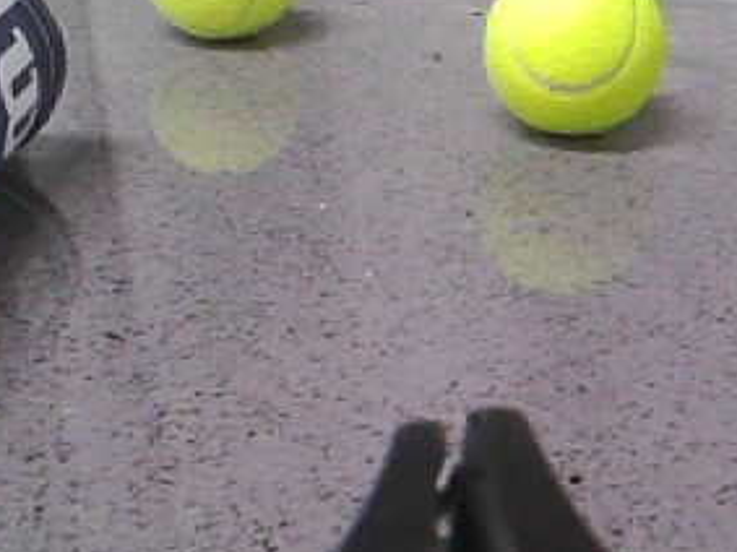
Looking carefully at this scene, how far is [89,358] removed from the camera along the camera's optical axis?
329mm

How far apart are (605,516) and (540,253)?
0.13 metres

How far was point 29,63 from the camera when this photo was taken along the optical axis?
39.9 cm

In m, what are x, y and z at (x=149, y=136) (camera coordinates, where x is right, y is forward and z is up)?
(-0.079, 0.466, 0.050)

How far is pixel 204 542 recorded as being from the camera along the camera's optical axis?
0.27 m

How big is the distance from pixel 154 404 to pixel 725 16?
0.43 metres

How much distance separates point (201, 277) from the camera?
36.9 centimetres

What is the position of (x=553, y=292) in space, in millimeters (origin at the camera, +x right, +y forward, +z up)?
(53, 365, -5)

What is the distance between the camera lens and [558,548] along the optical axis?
8.8 cm

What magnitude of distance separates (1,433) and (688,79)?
1.147ft

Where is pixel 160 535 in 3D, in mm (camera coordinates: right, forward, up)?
(-42, 269, -52)

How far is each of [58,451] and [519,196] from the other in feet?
0.61

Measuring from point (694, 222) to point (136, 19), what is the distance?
11.97 inches

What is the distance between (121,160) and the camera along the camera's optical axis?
44.6 centimetres

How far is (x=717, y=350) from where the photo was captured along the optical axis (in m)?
0.34

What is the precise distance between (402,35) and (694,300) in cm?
26.5

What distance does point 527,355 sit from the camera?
33.3cm

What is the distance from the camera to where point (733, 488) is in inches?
11.16
